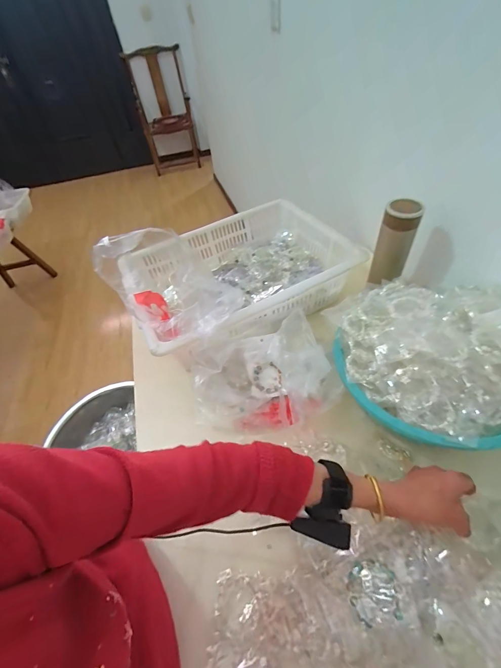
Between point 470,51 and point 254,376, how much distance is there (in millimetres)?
832

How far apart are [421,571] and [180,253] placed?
2.499 ft

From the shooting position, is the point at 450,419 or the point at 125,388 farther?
the point at 125,388

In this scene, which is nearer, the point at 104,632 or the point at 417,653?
the point at 104,632

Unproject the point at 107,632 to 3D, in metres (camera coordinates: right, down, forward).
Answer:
(-0.111, 0.232, 0.227)

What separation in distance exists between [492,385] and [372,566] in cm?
28.0

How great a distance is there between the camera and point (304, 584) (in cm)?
37.0

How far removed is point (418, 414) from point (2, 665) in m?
0.45

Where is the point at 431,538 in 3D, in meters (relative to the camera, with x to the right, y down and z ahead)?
(0.238, 0.269, 0.384)

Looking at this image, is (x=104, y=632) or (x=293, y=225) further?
(x=293, y=225)

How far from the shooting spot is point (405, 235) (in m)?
0.62

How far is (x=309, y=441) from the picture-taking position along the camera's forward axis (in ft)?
1.67

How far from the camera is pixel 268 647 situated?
0.35m

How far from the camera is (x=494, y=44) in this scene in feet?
2.05

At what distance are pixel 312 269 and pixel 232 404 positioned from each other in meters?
0.40

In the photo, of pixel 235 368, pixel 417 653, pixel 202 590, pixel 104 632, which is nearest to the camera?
pixel 104 632

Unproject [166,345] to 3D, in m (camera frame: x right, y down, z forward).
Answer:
(-0.152, 0.020, 0.526)

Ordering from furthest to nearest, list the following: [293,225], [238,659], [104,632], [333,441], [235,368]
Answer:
[293,225]
[235,368]
[333,441]
[238,659]
[104,632]

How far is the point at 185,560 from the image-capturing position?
1.374 ft

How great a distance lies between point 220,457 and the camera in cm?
30.0

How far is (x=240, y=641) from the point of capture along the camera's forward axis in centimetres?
35.9

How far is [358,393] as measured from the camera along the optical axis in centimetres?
44.9

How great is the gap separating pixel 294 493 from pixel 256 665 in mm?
228
